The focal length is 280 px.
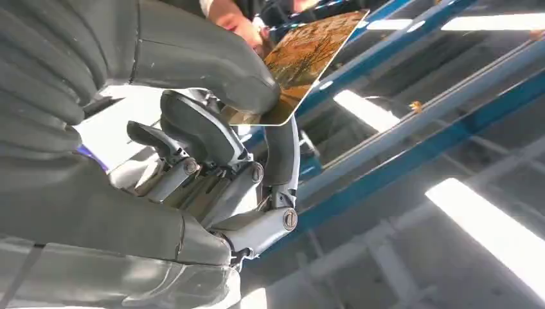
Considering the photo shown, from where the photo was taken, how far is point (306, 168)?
2.307 metres

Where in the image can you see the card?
(301, 58)
